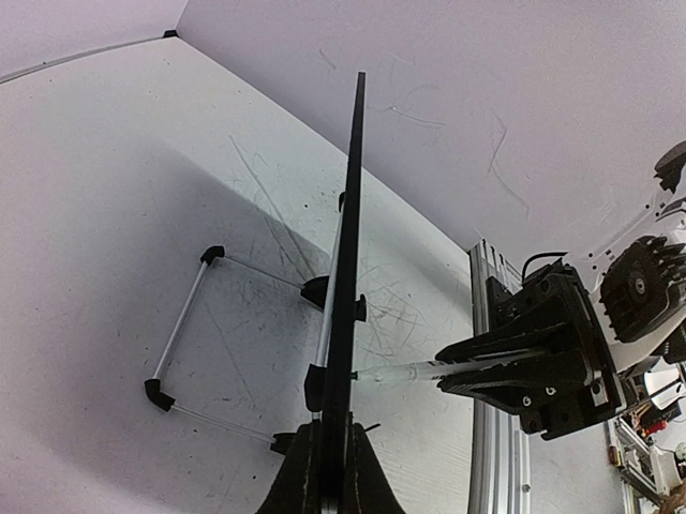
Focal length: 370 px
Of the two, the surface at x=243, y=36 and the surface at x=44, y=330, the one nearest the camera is the surface at x=44, y=330.
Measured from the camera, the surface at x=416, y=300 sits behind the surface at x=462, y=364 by 30.1 cm.
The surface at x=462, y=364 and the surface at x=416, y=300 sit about 30.4 cm from each other.
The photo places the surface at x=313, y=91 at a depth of 61.8 cm.
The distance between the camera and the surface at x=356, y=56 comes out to 56.7 cm.
